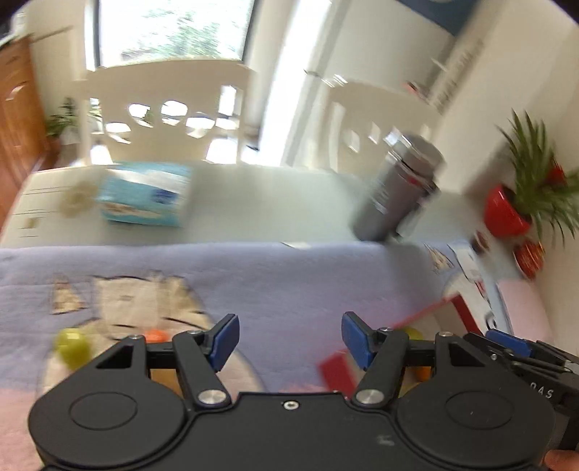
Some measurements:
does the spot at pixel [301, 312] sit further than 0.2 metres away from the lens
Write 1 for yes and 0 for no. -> 1
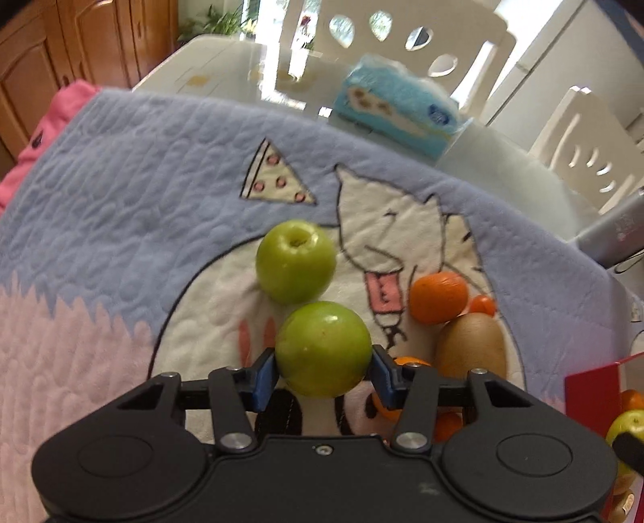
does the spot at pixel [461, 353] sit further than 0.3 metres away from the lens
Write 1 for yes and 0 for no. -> 0
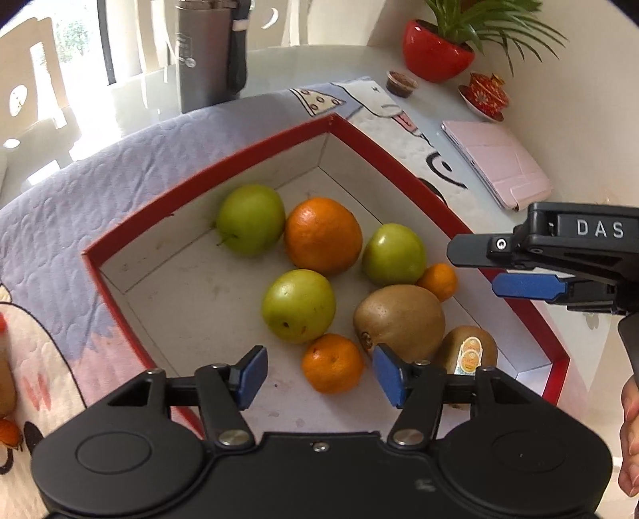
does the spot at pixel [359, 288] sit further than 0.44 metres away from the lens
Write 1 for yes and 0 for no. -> 0
